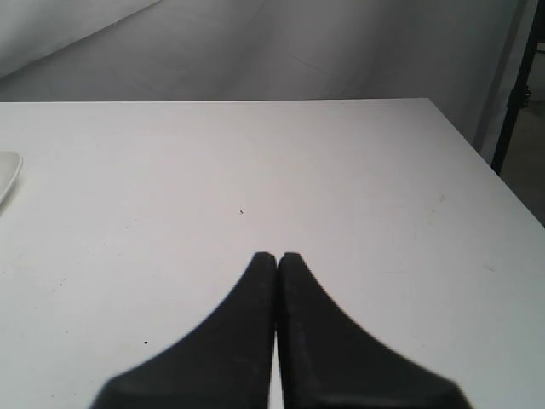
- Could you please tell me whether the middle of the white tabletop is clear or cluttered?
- Clear, apart from small specks
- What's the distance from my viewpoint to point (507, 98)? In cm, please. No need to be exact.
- 93 centimeters.
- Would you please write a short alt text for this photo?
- A dark gripper points across a nearly bare white table with a grey sheet hanging behind it.
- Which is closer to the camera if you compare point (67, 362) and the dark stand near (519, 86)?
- Point (67, 362).
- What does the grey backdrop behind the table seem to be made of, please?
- It seems to be made of fabric.
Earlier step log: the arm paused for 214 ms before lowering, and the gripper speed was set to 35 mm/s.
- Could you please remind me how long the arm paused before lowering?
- 214 ms
